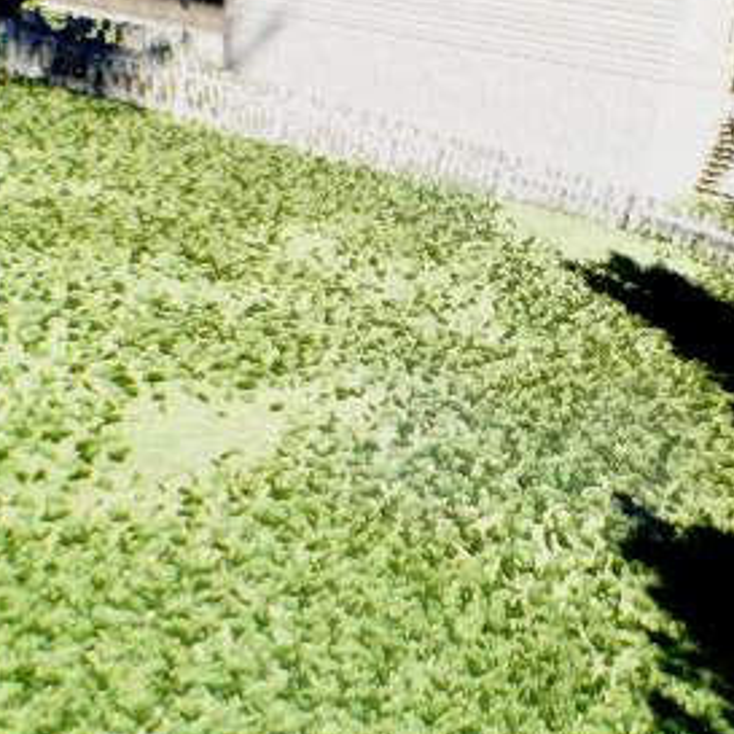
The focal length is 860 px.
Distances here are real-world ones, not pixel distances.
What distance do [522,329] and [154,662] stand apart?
5.94 meters

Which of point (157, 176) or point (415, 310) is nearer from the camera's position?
point (415, 310)

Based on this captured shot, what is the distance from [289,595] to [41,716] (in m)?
1.33

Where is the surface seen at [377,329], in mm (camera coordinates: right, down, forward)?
(151, -401, 8696)

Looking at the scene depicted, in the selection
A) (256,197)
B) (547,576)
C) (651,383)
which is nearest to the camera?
(547,576)

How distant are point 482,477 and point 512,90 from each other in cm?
1270

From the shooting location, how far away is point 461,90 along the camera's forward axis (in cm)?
1762

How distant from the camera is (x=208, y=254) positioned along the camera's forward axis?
972cm

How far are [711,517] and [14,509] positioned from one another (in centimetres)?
482

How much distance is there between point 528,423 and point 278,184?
316 inches

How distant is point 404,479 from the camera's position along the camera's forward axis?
6.14m

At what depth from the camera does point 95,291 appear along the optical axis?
8371 mm

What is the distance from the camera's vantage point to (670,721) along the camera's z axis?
4574mm

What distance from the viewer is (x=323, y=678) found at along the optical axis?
4.41 m

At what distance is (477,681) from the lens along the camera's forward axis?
4.59 meters

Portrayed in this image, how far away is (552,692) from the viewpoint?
15.2 feet

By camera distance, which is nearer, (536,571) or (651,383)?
(536,571)

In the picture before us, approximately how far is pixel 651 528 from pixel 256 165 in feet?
35.3

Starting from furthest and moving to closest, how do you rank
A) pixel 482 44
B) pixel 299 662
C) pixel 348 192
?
pixel 482 44 > pixel 348 192 > pixel 299 662

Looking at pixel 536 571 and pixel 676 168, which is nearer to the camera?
pixel 536 571

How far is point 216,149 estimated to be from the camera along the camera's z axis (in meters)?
16.3

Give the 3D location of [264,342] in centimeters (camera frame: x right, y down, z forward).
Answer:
(-84, -24, 784)

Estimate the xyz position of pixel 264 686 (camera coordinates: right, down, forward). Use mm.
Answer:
(-438, 1481, 4324)
